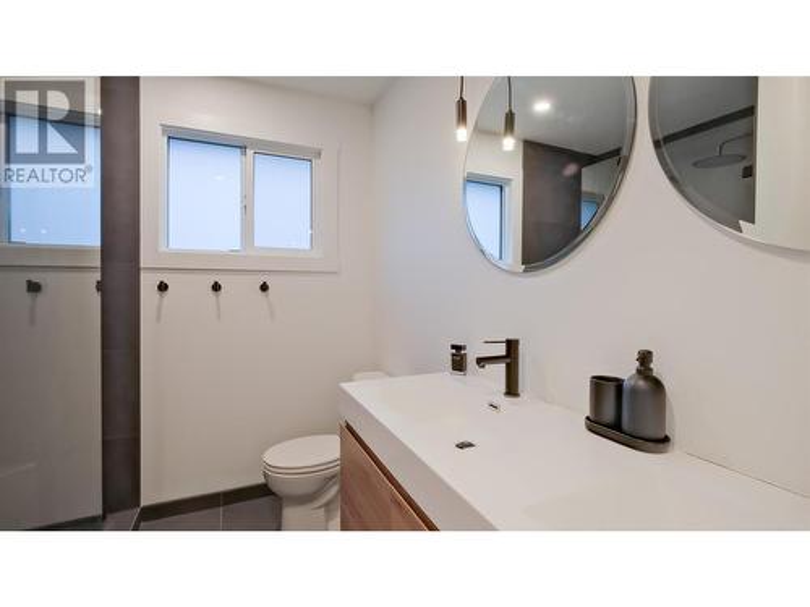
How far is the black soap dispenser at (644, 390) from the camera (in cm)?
73.4
